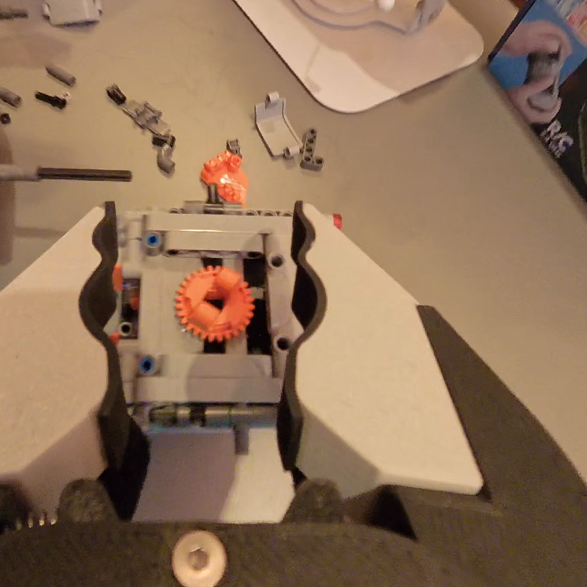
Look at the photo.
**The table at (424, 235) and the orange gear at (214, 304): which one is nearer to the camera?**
orange gear

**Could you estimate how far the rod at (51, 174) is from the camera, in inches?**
6.8

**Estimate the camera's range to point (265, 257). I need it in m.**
0.176

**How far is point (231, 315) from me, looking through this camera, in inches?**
6.4

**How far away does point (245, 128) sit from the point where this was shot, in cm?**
32.2

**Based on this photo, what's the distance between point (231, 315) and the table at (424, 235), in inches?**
7.9

